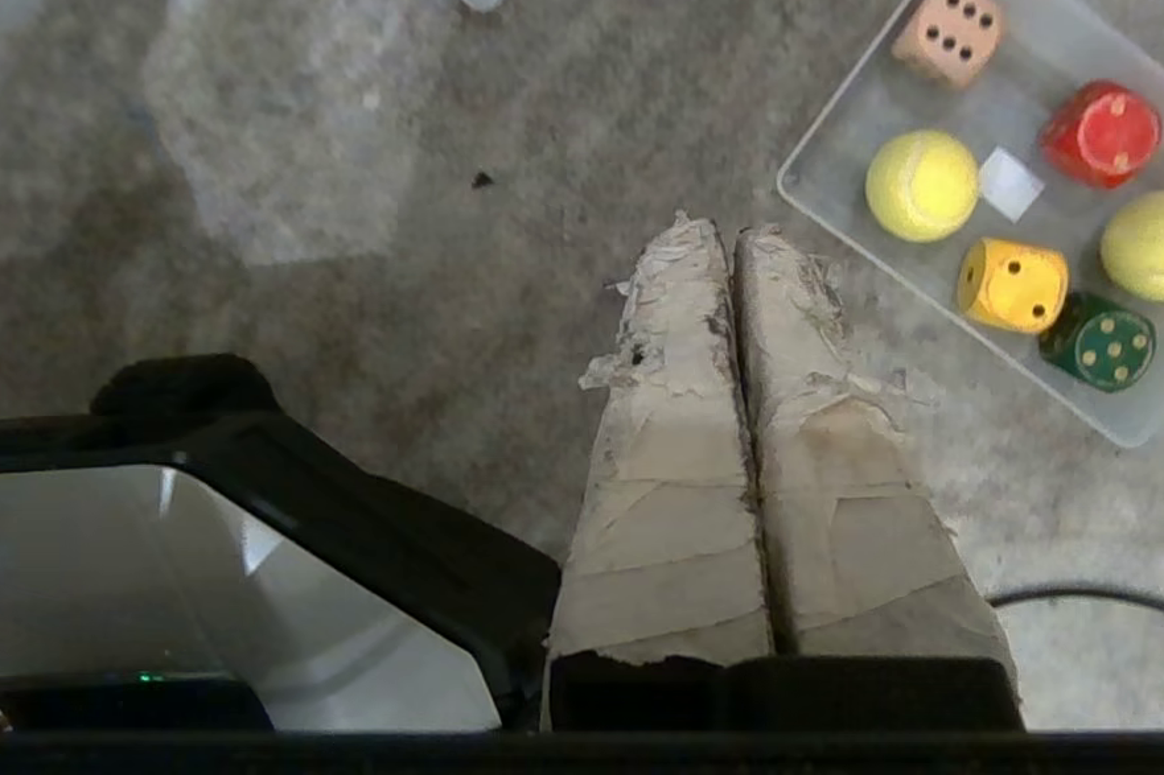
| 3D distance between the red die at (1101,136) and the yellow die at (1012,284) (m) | 0.097 |
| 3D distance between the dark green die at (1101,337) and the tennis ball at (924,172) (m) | 0.146 |
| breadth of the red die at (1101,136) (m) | 0.056 |
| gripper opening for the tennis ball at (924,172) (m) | 0.063 |
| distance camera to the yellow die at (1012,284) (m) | 0.494 |
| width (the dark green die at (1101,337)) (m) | 0.057 |
